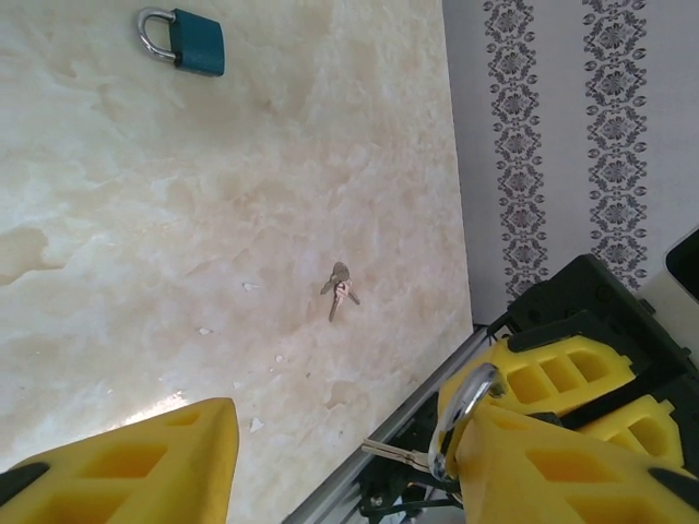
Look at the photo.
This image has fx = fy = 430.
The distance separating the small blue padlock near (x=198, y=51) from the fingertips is 11 in.
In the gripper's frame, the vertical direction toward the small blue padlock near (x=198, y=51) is up.
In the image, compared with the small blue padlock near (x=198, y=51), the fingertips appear lower.
